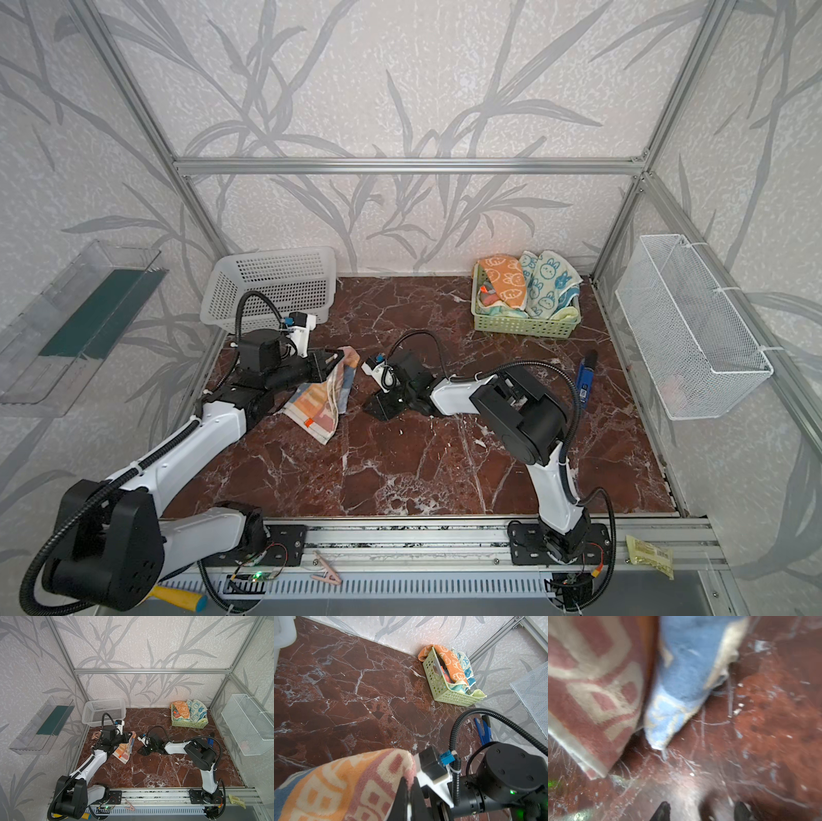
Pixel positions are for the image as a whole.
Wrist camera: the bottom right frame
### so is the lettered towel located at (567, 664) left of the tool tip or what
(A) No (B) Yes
B

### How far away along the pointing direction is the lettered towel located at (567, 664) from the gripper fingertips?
9 millimetres

